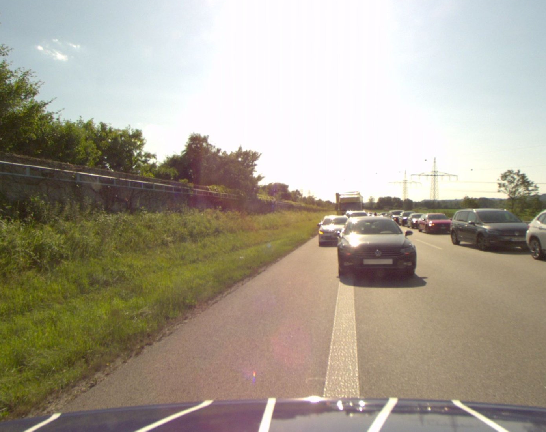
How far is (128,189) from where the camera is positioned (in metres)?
12.5

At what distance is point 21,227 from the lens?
833cm

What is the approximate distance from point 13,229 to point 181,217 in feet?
25.0

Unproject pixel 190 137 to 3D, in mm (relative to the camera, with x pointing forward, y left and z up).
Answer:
(23800, 5486, 5141)

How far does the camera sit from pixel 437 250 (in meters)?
14.8

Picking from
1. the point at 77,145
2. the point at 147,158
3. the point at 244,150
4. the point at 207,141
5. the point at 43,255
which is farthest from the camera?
the point at 244,150

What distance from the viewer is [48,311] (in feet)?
20.4

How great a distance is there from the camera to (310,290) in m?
7.70

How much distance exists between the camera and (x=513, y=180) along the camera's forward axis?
60.5 meters

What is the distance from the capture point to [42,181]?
917 cm

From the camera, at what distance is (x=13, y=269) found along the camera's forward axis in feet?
22.3

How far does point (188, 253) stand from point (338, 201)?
1226 inches

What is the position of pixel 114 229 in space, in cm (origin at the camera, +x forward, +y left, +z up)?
(1065, 473, -41)

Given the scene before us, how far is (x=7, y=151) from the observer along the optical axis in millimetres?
8874

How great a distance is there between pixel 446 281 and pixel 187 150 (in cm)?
1963

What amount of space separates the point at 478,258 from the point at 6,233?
1346 cm

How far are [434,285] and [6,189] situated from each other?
9991 millimetres

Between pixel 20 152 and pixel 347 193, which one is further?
pixel 347 193

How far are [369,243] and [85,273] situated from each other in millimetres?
6593

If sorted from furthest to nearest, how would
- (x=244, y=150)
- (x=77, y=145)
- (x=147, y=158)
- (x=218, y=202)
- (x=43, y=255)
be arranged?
(x=244, y=150), (x=218, y=202), (x=147, y=158), (x=77, y=145), (x=43, y=255)

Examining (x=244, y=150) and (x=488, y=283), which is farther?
(x=244, y=150)

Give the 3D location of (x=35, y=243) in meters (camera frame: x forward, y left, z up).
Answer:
(7.93, 5.28, -0.60)
